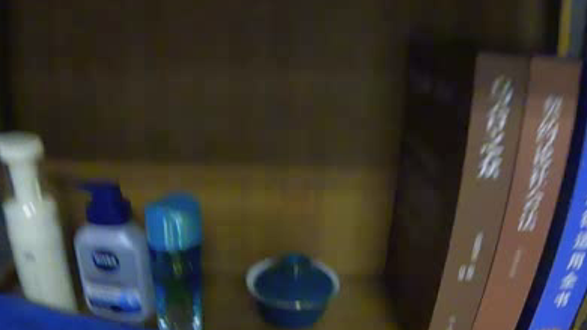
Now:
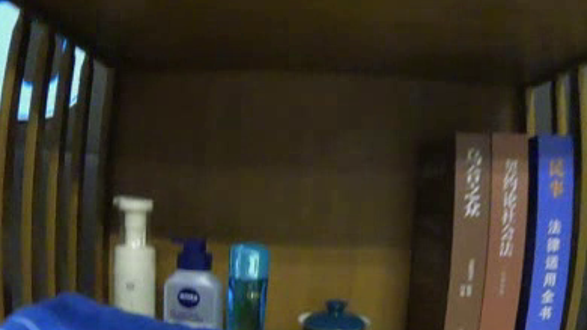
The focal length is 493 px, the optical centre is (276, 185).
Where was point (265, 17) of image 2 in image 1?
out of view
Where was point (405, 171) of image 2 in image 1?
[393, 73]
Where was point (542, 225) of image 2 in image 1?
[581, 192]
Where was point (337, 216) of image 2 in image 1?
[300, 132]
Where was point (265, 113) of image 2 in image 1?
out of view
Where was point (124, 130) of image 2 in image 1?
[16, 32]
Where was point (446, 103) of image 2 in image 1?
out of view
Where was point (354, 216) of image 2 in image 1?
[322, 132]
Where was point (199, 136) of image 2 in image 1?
[111, 31]
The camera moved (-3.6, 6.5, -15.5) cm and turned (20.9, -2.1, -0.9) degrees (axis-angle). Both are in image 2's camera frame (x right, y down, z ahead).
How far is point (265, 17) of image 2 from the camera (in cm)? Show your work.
Match in image 1: out of view, so can't triangulate
Estimated depth ≈ 40.3 cm
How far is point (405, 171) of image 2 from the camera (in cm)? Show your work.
Match in image 1: (393, 73)
Lens distortion: too large to triangulate
Estimated depth ≈ 58.4 cm
